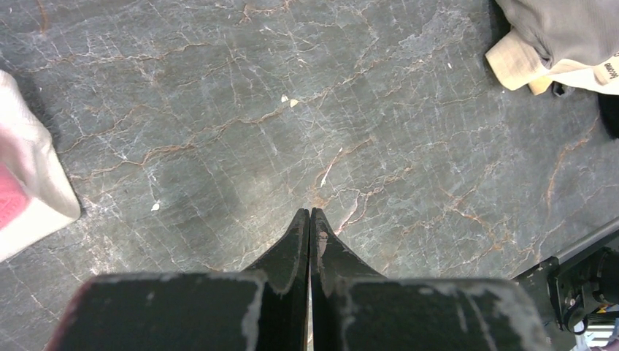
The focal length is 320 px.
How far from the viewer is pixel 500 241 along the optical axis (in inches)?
12.59

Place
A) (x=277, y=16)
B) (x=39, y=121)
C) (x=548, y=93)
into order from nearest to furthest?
(x=39, y=121) < (x=277, y=16) < (x=548, y=93)

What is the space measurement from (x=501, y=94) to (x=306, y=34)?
0.220 meters

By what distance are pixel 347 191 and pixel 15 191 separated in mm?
186

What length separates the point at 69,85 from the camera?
0.542 feet

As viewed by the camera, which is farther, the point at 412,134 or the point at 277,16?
the point at 412,134

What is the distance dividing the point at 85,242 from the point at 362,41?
8.97 inches

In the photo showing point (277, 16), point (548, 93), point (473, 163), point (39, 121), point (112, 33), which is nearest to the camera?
point (39, 121)

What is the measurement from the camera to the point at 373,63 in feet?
0.824

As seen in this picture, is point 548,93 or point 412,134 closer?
point 412,134

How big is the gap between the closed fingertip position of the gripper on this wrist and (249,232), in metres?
0.073

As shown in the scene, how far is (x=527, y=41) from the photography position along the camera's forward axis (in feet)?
0.913

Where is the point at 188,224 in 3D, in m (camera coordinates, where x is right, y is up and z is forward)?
(-0.076, -0.029, 0.191)

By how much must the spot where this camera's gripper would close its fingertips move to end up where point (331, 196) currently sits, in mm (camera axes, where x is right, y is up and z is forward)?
(15, 4, 85)

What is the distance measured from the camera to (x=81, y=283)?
0.549 feet

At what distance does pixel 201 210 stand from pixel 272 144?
0.207 feet

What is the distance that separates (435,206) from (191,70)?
223mm

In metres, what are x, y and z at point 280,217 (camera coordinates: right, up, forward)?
(-0.023, -0.028, 0.217)

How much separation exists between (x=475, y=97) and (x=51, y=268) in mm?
348

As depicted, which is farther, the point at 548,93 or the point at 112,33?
the point at 548,93

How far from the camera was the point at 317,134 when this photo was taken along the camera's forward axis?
229 millimetres

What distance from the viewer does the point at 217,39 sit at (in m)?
0.198

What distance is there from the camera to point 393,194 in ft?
0.852

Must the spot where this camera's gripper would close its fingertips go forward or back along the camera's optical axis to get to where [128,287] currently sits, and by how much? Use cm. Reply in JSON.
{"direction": "back", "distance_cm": 11.7}

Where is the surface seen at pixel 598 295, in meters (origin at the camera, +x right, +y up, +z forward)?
(0.340, -0.143, 0.375)

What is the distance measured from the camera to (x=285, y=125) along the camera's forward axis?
218 millimetres

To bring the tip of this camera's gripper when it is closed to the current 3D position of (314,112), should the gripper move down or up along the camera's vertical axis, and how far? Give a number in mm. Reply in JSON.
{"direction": "up", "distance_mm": 65}
